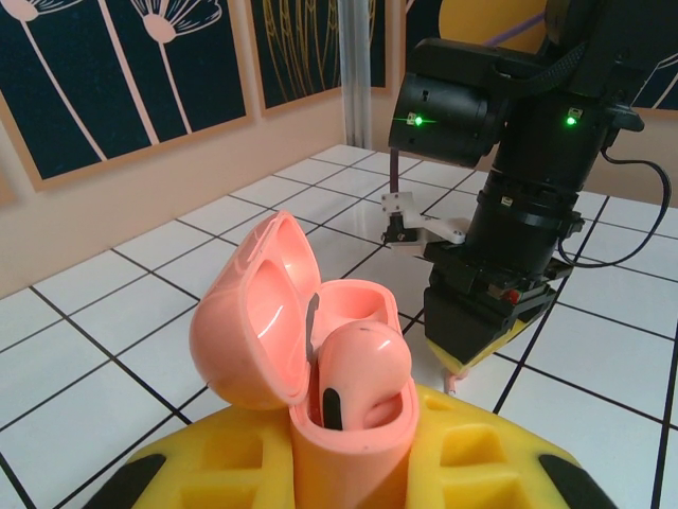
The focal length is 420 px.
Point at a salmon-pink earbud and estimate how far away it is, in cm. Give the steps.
Position in the image: (363, 357)
Edge pixels: (319, 375), (409, 375)
Apparent size = 409 - 319 = 90 px
Actual size ≈ 1.5 cm
Depth = focal length × actual size / apparent size = 420 × 1.5 / 90 = 7.0 cm
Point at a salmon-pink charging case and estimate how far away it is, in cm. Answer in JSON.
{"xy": [248, 328], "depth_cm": 5.8}
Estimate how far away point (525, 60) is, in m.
0.227
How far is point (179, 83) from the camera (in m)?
0.566
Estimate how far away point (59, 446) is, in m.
0.307
